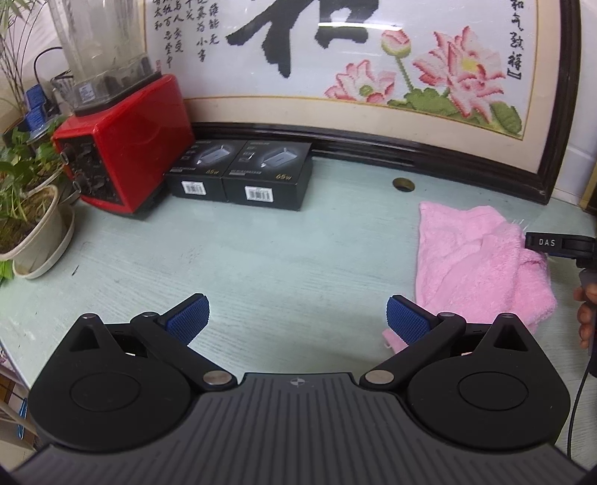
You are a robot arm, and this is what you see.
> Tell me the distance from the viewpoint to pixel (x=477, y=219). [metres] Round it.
0.31 metres.
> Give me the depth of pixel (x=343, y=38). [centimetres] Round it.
33 centimetres.
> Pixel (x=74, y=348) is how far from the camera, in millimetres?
64 millimetres.
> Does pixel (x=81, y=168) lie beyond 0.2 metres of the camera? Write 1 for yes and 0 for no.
1
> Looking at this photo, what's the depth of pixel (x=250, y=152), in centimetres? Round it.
38 centimetres.
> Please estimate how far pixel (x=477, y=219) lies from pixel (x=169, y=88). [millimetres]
467 millimetres.
